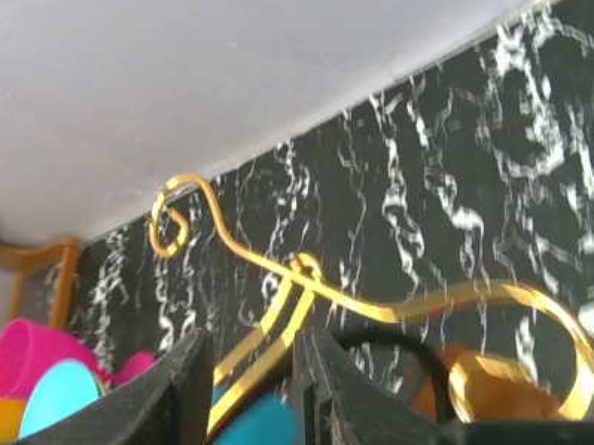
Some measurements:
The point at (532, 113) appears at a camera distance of 50 centimeters.
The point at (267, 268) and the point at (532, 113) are 30 centimeters apart.
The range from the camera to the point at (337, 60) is 61 centimeters.
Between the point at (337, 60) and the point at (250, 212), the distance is 19 centimeters.
